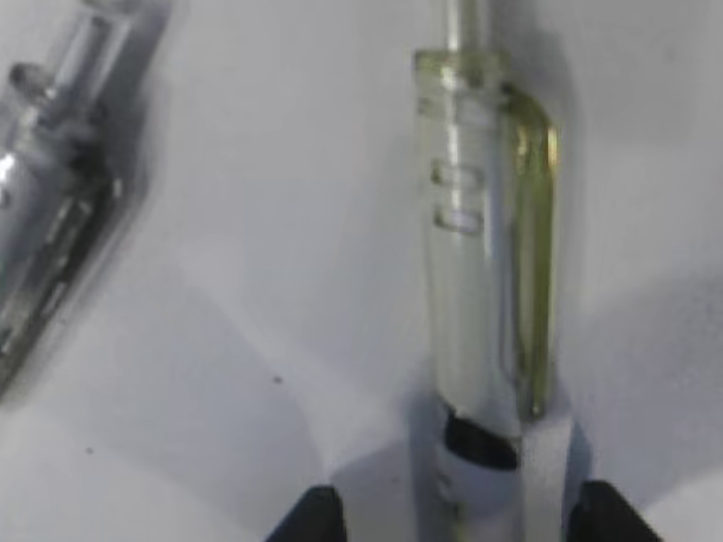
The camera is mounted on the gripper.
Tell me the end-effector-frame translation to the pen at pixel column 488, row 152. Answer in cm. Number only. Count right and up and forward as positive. (+0.4, +5.4, -0.7)
